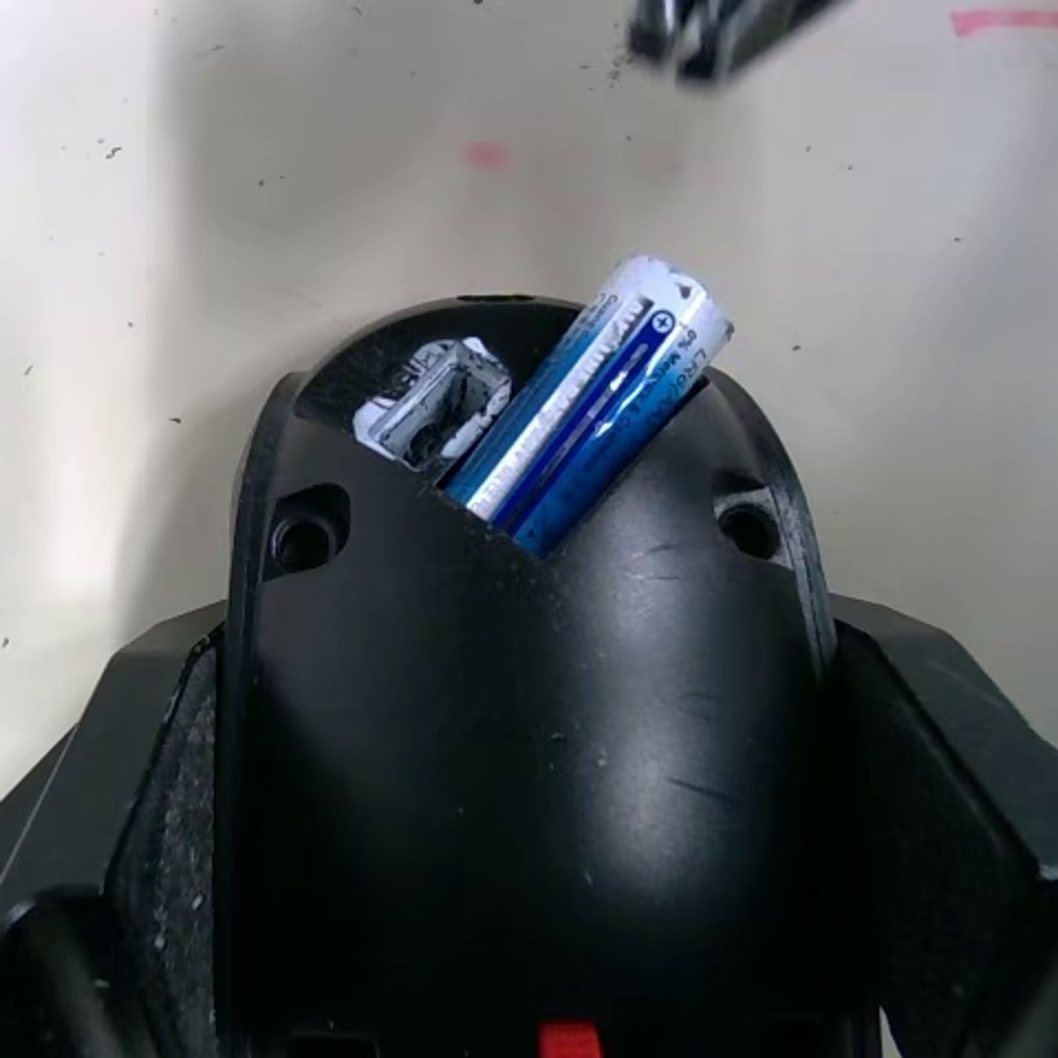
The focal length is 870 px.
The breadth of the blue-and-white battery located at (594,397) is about 12 millimeters.
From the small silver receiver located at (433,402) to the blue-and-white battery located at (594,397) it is 16 millimeters.
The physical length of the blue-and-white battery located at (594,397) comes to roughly 31 millimeters.
